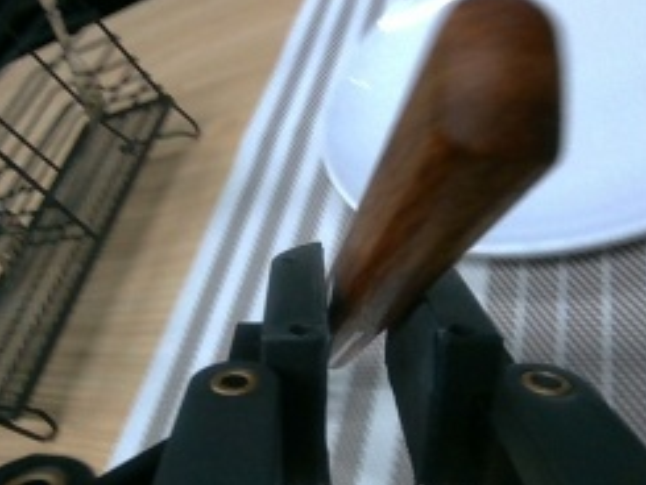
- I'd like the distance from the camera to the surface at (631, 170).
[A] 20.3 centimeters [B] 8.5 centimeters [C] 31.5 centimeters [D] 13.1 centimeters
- A
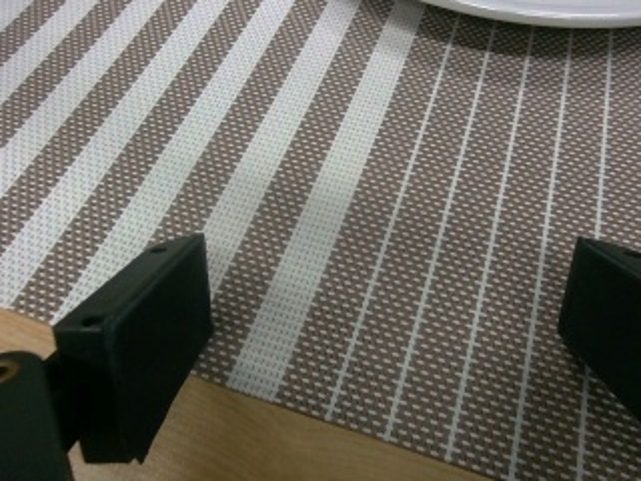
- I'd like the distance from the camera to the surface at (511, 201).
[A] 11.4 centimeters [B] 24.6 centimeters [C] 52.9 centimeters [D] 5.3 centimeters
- A
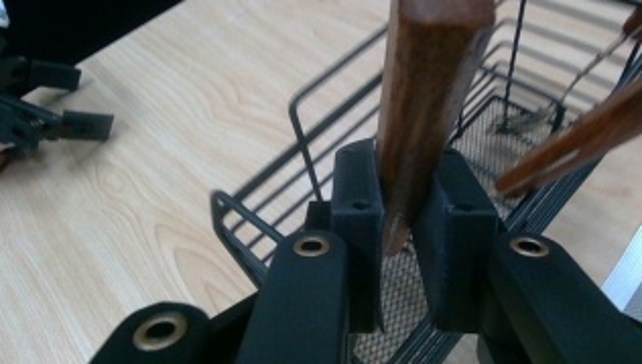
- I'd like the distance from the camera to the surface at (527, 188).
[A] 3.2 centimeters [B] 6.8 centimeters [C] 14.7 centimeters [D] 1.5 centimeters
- C
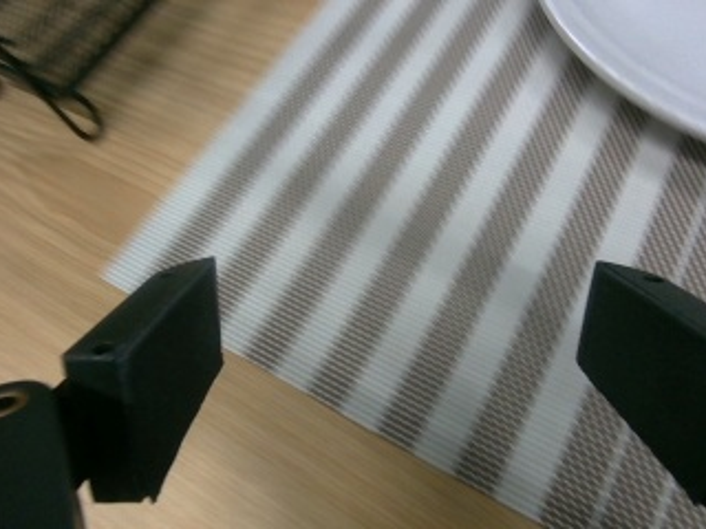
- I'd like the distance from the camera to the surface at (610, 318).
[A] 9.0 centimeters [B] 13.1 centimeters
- A
